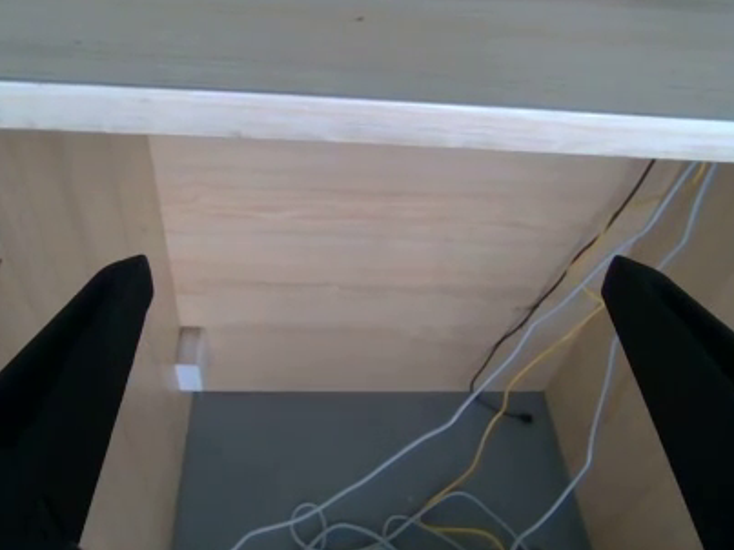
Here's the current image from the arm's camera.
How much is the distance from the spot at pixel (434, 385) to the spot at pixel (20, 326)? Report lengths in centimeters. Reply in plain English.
Around 87.5 cm, point to point.
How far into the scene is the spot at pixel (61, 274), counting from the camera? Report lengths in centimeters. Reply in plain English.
The depth is 46.8 cm.
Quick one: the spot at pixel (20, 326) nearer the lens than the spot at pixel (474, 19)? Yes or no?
no
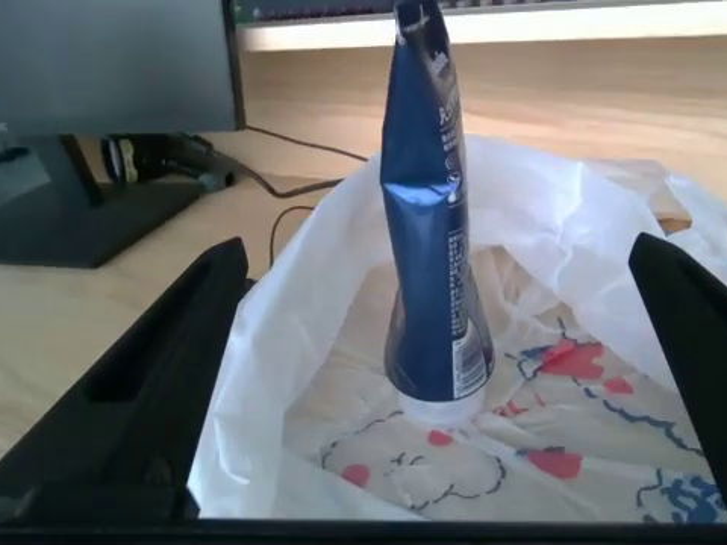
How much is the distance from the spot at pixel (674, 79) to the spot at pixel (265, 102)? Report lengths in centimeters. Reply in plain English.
Around 40.2 cm, point to point.
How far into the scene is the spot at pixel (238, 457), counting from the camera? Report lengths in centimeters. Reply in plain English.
The depth is 19.4 cm.
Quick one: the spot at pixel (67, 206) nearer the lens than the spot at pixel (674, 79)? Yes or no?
no
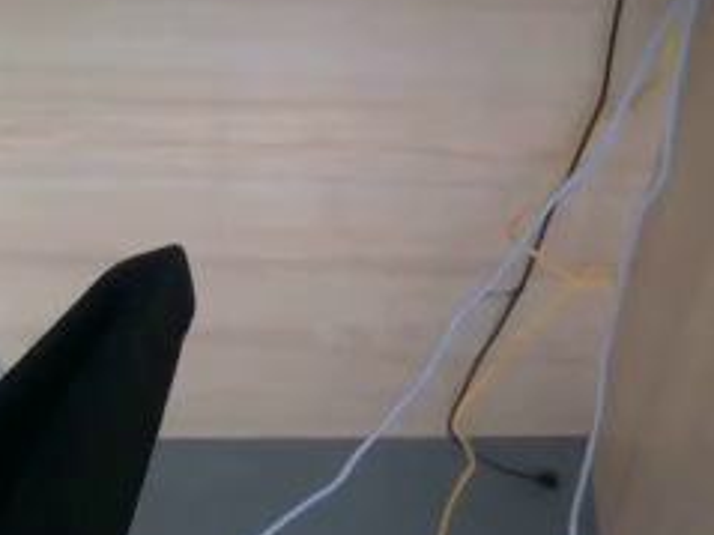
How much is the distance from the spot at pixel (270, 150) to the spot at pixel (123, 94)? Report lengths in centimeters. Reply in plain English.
Around 13.1 cm, point to point.
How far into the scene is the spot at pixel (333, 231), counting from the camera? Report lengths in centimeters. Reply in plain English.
The depth is 98.0 cm.
